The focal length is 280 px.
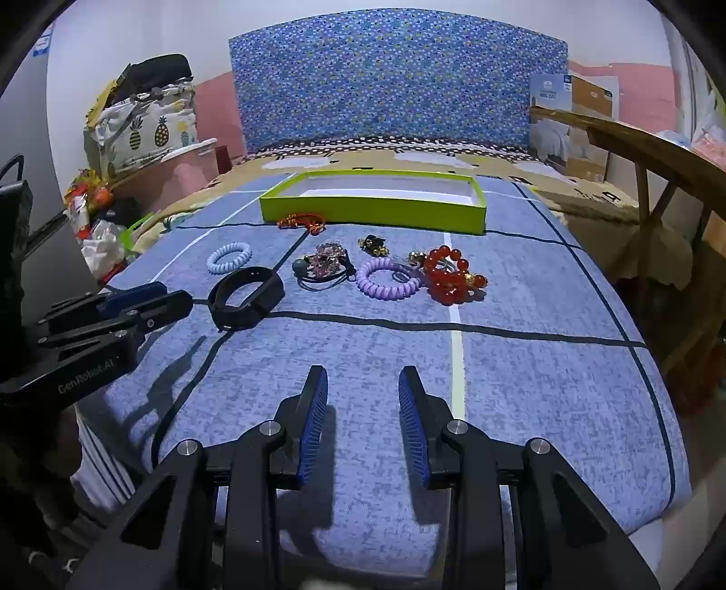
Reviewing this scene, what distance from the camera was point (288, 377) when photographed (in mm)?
153

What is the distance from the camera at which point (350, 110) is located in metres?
1.253

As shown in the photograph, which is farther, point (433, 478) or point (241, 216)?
point (241, 216)

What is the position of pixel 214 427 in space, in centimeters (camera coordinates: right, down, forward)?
(-7.9, 6.6, 12.6)

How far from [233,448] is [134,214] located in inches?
52.14

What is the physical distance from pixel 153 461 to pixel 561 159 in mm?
1548

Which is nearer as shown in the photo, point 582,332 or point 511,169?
point 582,332

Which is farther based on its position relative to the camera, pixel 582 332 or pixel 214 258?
pixel 214 258

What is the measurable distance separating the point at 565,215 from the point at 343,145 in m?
1.094

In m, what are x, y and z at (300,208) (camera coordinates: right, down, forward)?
(-0.073, -0.116, 0.320)

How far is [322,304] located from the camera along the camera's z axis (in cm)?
20.5

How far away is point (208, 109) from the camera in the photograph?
48.14 inches

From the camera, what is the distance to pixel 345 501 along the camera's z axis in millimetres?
98

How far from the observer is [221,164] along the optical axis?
124.5cm

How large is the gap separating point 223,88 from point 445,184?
1650 millimetres

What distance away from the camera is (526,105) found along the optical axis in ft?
3.467

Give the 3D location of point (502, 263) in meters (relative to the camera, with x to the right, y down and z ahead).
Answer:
(0.134, -0.039, 0.239)

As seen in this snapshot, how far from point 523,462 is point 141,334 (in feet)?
0.582

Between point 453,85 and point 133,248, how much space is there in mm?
1650

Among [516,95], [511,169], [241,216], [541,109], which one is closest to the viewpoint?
[241,216]

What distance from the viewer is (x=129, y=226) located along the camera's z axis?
0.839 m

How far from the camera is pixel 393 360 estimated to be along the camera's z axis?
0.160 m

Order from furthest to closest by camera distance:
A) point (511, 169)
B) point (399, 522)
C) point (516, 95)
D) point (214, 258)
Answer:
point (516, 95)
point (511, 169)
point (214, 258)
point (399, 522)
